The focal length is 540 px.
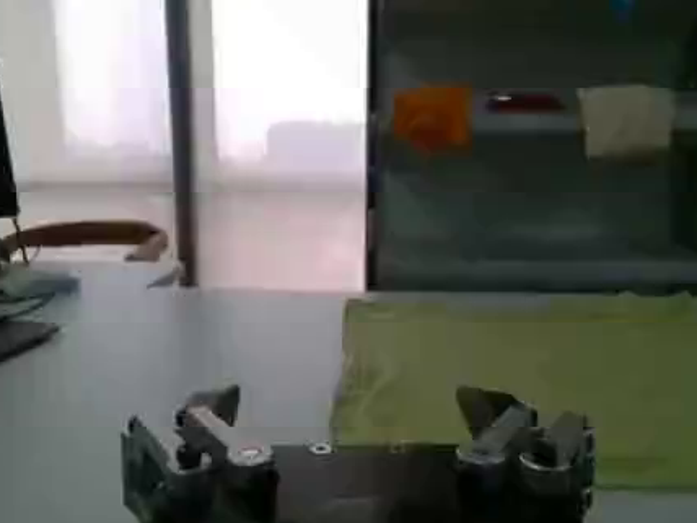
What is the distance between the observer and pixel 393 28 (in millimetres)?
1631

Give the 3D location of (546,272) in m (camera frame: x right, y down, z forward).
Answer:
(0.482, 0.028, 1.346)

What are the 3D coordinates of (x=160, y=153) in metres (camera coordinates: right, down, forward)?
(-0.698, -0.398, 1.952)

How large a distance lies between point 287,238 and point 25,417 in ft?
5.12

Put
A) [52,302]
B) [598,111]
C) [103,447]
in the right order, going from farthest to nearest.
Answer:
[598,111] → [52,302] → [103,447]

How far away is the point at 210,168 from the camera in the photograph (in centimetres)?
194.0

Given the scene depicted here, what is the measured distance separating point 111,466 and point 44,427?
90 mm

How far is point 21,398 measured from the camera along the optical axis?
44.6 cm

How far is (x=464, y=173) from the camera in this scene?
1.68 metres

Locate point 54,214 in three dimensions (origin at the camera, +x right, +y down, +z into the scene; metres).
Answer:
(-1.144, -0.184, 2.018)

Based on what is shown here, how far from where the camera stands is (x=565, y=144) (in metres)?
1.64

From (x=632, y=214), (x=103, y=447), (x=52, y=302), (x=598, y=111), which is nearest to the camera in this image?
(x=103, y=447)

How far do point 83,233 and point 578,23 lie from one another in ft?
5.83

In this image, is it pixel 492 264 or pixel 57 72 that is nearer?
pixel 492 264

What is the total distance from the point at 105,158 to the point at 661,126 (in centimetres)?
178.0

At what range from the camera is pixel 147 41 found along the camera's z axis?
1888 millimetres

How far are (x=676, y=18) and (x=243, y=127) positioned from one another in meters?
1.35

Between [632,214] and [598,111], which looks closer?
[598,111]

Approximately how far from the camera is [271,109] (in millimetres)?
1884

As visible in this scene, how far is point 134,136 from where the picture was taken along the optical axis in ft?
6.39

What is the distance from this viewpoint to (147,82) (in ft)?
6.27

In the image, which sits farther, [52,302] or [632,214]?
[632,214]

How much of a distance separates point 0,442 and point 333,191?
159.1 cm
